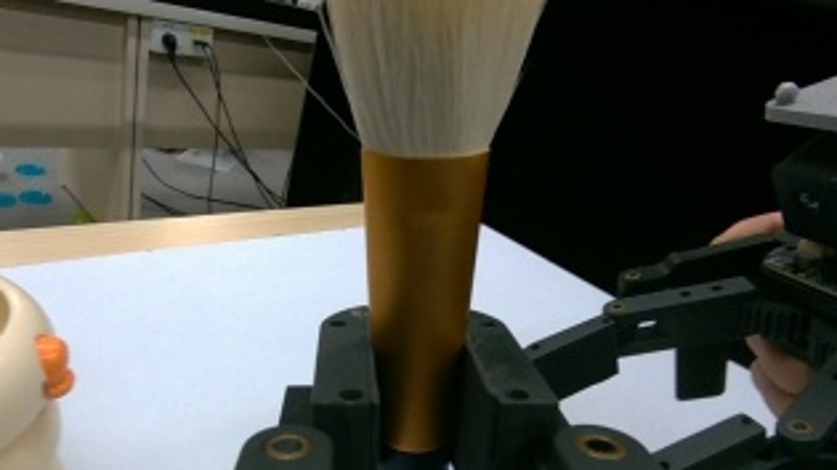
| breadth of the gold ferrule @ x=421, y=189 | 1.5 centimetres |
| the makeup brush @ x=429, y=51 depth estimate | 6.7 centimetres |
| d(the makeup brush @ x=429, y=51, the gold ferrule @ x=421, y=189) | 1.7 centimetres |
